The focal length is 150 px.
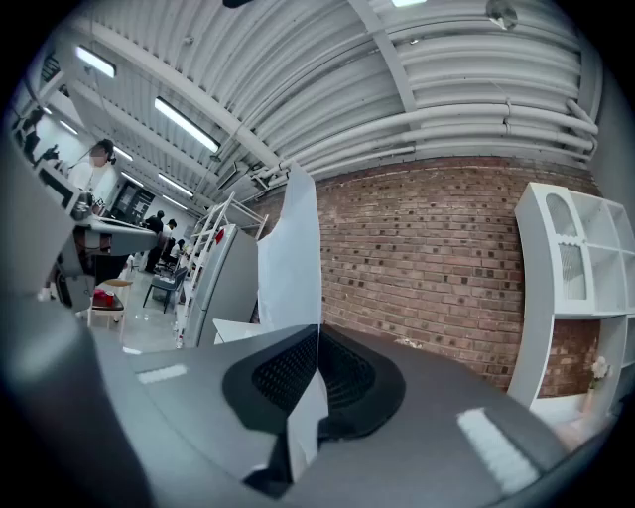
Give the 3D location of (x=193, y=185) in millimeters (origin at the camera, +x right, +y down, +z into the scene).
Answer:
(-3864, -2025, 3568)

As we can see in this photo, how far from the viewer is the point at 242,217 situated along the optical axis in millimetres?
2089

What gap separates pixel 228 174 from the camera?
2.380 metres

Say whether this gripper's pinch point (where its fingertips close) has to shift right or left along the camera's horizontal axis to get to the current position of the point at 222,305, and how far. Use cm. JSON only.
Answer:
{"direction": "left", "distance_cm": 88.9}

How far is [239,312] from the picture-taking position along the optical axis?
4.394 ft

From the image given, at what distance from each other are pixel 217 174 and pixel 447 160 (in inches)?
165.57

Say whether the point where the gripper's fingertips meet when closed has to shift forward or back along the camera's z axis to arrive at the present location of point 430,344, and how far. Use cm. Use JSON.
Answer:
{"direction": "forward", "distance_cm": 51.6}

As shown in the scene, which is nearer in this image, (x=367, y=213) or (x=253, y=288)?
(x=367, y=213)

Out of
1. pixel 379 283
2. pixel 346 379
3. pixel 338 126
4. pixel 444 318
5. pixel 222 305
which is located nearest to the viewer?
pixel 346 379

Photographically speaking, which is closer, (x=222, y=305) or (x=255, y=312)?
(x=222, y=305)

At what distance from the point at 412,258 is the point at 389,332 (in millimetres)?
483

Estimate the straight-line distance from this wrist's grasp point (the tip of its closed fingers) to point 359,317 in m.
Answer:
0.940

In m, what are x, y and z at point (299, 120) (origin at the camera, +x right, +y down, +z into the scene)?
(-0.247, -1.558, 1.444)

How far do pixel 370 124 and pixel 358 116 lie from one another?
16.10 inches

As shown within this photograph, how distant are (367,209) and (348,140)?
681 mm

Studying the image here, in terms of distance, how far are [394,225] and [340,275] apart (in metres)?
0.548

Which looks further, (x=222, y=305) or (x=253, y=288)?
(x=253, y=288)

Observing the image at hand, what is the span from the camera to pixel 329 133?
4.815 feet

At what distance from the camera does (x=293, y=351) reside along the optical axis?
0.074 meters

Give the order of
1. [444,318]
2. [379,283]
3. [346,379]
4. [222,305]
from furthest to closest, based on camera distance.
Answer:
[222,305], [379,283], [444,318], [346,379]

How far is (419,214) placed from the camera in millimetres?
939

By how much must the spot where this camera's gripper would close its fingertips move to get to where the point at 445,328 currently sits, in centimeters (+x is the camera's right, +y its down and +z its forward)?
(68.4, 36.6, 50.0)

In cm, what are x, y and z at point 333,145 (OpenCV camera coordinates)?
(13.5, -101.8, 126.4)

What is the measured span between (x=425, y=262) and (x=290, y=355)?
996mm

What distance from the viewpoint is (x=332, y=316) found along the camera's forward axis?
103.2 centimetres

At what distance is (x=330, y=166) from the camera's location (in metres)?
1.512

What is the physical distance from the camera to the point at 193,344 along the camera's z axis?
3.135 feet
